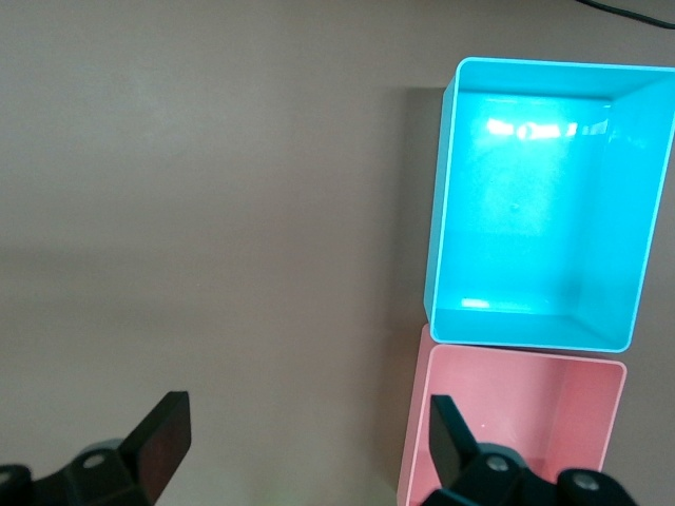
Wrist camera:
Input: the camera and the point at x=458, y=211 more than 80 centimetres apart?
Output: No.
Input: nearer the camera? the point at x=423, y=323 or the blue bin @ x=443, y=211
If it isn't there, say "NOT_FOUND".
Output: The blue bin @ x=443, y=211.
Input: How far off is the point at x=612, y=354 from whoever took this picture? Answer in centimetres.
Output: 58.6 centimetres.
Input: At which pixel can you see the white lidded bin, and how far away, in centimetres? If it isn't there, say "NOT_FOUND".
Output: NOT_FOUND
